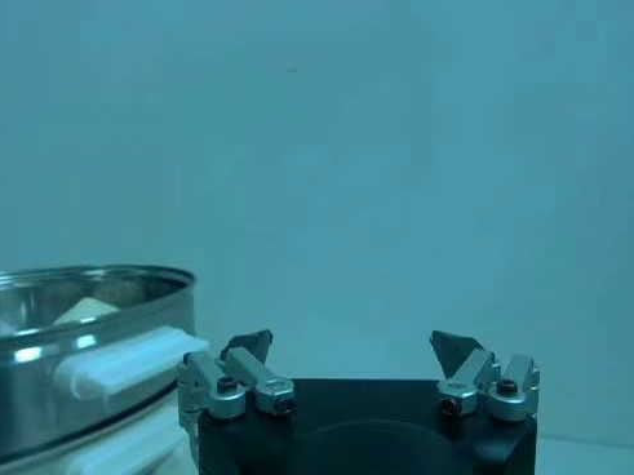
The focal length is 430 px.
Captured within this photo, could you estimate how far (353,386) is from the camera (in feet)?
0.52

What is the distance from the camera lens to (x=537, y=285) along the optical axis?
1.343 feet

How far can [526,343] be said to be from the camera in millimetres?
410

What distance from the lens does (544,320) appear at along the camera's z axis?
40.9cm
